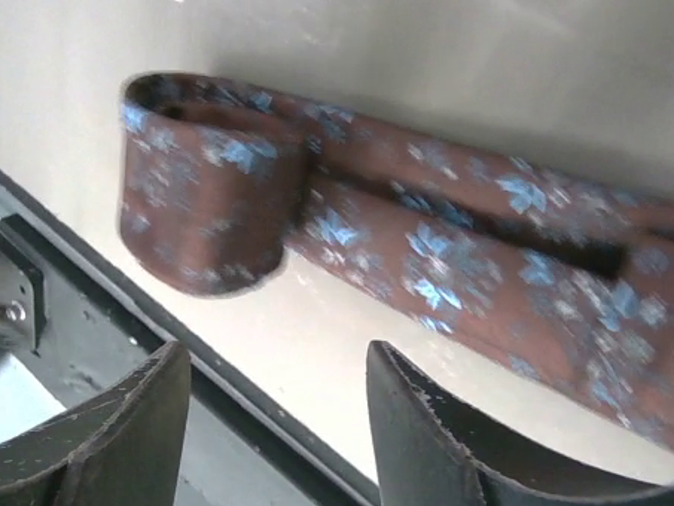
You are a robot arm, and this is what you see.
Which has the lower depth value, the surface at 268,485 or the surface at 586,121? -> The surface at 586,121 is closer to the camera.
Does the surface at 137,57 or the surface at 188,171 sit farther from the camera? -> That would be the surface at 137,57.
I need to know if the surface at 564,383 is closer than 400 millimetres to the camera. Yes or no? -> Yes.
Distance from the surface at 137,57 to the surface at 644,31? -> Looks like 175 millimetres.
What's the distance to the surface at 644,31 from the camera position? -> 135 millimetres from the camera.
